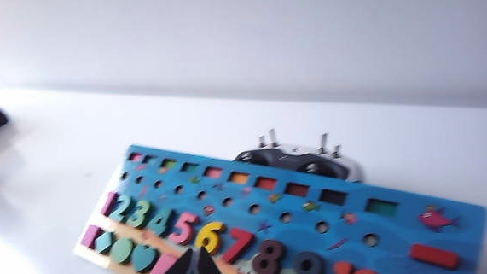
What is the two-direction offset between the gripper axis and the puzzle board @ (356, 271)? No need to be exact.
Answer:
Right: 13 cm; down: 12 cm.
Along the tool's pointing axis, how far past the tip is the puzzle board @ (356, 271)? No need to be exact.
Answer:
Approximately 16 cm.
